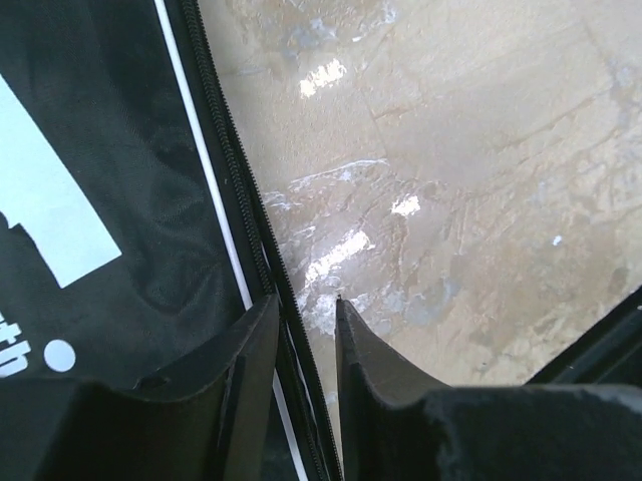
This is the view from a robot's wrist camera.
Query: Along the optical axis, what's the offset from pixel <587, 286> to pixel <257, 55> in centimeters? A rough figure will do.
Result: -6
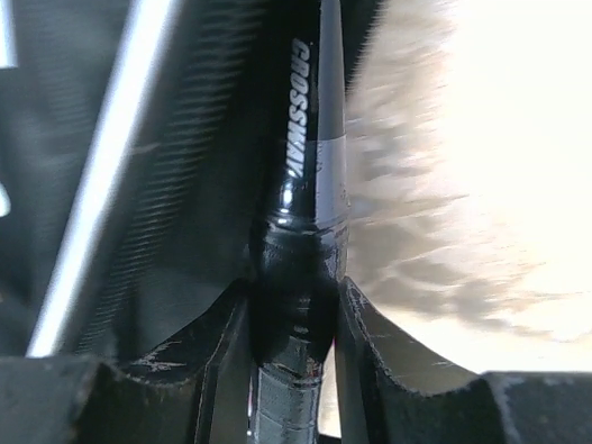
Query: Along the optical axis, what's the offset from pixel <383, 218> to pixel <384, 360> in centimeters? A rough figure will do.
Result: -6
